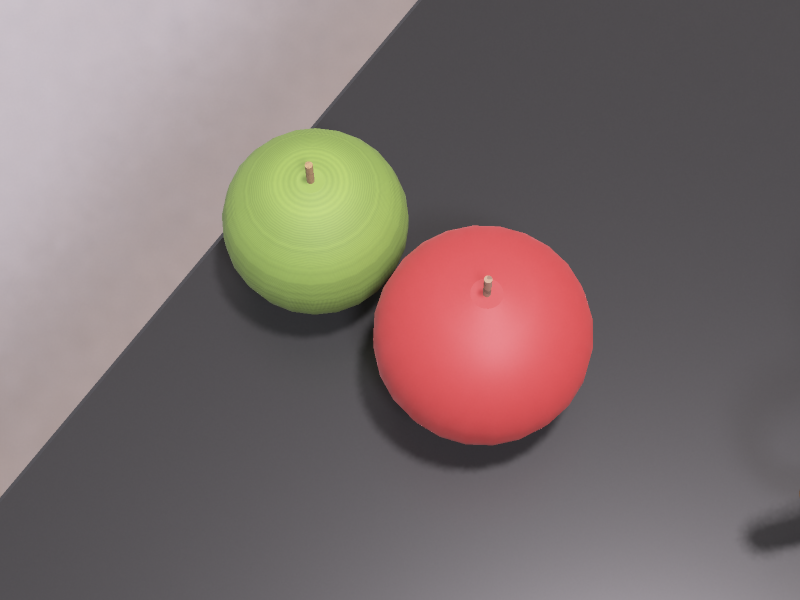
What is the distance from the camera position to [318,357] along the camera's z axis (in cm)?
54.2

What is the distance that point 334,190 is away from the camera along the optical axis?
19.89 inches

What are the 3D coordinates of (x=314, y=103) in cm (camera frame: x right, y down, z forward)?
(-8.4, -19.3, 157.6)

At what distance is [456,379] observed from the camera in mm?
480

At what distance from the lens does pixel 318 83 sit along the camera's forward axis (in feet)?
5.103

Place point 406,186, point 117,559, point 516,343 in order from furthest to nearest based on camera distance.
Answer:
1. point 406,186
2. point 117,559
3. point 516,343

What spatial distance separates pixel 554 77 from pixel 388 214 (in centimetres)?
11.0

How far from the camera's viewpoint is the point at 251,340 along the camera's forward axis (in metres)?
0.545

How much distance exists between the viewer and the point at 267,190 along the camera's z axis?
19.96 inches

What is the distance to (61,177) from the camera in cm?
121.4

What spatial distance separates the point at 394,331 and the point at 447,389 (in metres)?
0.025

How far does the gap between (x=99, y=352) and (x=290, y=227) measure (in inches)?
38.96

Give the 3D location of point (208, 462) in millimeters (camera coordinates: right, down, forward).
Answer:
(-63, 53, 528)

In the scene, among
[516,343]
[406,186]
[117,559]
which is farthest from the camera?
[406,186]

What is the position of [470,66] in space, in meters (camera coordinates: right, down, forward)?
(0.026, -0.086, 0.589)

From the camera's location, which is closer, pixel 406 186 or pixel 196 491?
pixel 196 491

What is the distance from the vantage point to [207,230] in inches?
59.86

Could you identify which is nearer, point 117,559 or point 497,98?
point 117,559

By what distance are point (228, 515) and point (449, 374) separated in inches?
3.70

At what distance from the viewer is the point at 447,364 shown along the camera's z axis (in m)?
0.479

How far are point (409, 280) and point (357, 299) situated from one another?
0.035 meters

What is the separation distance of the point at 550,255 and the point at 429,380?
0.183 feet
